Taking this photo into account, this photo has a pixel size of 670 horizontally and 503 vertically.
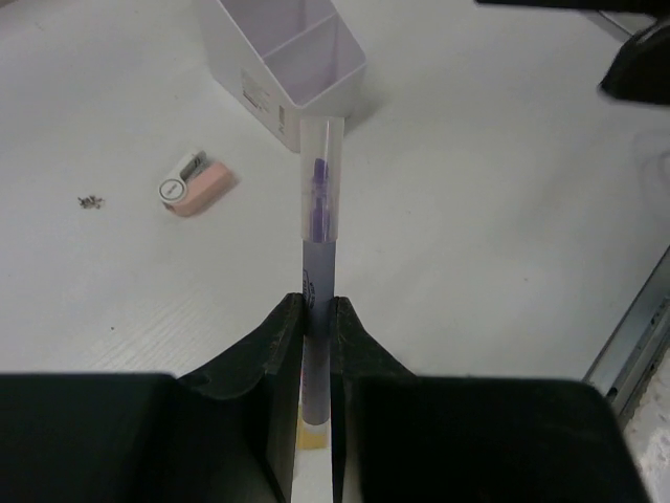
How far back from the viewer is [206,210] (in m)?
0.387

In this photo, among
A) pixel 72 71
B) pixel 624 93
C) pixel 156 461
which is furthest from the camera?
pixel 72 71

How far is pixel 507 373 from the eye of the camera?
0.360 meters

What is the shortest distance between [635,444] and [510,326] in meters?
0.143

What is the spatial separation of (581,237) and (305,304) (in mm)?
391

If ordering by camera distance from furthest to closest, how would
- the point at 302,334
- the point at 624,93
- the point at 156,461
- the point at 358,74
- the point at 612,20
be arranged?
the point at 612,20
the point at 358,74
the point at 624,93
the point at 302,334
the point at 156,461

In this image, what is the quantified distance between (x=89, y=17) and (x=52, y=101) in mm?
118

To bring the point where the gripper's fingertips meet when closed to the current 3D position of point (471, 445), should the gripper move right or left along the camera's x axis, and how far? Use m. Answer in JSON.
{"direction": "right", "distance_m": 0.016}

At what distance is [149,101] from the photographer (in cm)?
42.2

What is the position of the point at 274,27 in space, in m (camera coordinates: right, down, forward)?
(-0.055, -0.225, 0.398)

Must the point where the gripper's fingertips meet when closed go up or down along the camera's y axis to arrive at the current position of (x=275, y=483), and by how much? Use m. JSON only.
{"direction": "down", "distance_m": 0.027}

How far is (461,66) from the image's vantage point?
0.487m

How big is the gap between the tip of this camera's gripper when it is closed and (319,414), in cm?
4.3

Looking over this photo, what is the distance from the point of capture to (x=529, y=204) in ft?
1.405

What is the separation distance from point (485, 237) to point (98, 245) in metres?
0.365

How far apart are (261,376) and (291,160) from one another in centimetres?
36.1

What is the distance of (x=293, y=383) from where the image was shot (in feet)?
0.359

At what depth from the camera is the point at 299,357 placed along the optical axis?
12.7 cm

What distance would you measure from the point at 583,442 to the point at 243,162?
16.06 inches

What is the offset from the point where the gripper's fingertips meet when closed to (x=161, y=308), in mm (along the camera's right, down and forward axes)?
(-140, 27, 201)

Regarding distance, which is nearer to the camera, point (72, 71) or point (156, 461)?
point (156, 461)

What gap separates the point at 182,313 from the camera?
1.152ft

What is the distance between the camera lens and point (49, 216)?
36.8 centimetres

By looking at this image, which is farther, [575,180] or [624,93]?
[575,180]

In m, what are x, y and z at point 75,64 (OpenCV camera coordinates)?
(-0.270, -0.205, 0.428)

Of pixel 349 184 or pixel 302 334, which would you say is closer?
pixel 302 334

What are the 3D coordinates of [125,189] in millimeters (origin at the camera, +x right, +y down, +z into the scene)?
(-195, -65, 386)
